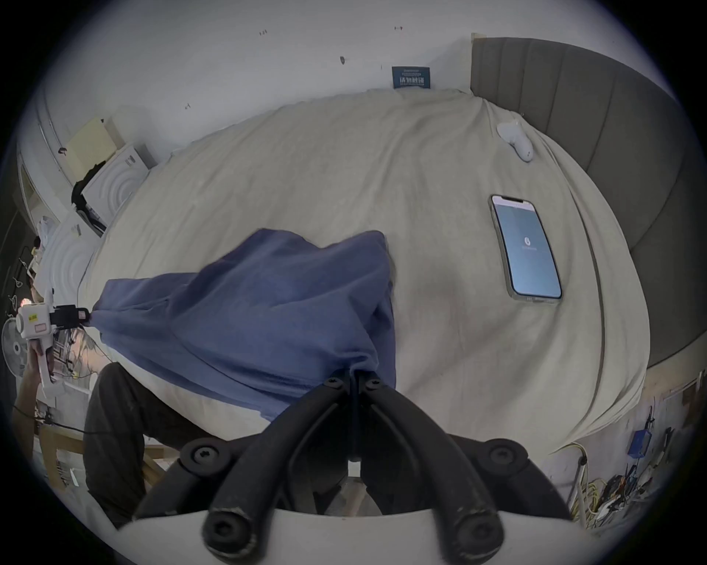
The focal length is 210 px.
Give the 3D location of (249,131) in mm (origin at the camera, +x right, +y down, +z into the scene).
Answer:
(-362, -531, 547)

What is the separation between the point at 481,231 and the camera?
20.0 centimetres

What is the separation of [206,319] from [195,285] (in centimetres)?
5.0

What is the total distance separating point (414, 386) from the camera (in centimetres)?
14.2

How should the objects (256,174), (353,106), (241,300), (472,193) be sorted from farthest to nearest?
(353,106) > (256,174) > (472,193) > (241,300)

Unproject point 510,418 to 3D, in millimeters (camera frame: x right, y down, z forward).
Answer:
(124, 107, 111)

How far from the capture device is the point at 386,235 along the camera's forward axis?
0.216m

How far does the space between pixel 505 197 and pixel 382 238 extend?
18.2 centimetres

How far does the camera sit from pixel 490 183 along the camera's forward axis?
231 mm

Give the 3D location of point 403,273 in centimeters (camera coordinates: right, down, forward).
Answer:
(4.6, -0.9, 19.1)

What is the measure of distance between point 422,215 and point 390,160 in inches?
5.02

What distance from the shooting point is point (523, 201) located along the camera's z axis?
20.6cm

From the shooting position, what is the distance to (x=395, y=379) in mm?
147

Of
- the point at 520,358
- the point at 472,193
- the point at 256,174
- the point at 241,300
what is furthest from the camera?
the point at 256,174

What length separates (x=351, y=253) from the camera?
0.626ft

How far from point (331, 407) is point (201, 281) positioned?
217mm

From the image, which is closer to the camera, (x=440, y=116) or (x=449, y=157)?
(x=449, y=157)

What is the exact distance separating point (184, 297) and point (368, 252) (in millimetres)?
219

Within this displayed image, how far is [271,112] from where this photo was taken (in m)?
0.683

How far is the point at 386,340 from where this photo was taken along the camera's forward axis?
15.9 centimetres

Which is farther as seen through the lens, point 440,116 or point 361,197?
point 440,116

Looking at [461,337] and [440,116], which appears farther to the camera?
[440,116]

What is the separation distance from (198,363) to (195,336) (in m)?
0.029
